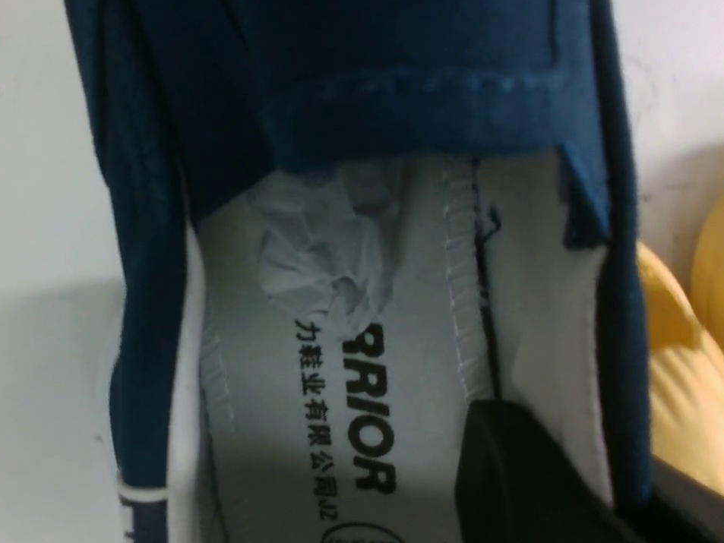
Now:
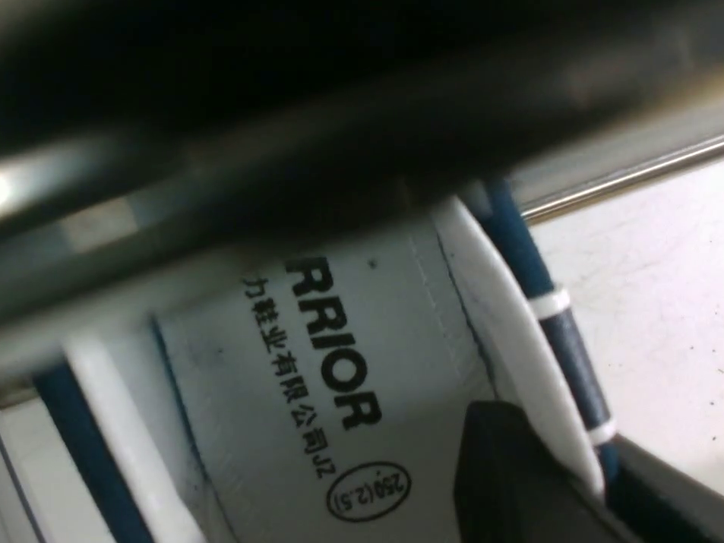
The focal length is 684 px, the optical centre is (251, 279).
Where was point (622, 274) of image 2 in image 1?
out of view
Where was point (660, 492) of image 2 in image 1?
on the gripper
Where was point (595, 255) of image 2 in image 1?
out of view
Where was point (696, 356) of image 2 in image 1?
out of view
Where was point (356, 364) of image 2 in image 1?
moved
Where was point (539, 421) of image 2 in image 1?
on the gripper
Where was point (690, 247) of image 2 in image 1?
out of view
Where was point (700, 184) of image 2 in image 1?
out of view
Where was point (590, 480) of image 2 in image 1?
on the gripper
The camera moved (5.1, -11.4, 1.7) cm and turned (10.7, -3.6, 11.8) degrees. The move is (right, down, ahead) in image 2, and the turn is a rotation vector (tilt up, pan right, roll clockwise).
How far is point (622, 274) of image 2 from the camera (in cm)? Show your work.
Match in image 1: out of view, so can't triangulate
Depth ≈ 23.3 cm
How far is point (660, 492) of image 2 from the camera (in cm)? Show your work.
Match in image 1: it moves with the camera, so can't triangulate
Depth ≈ 8.6 cm
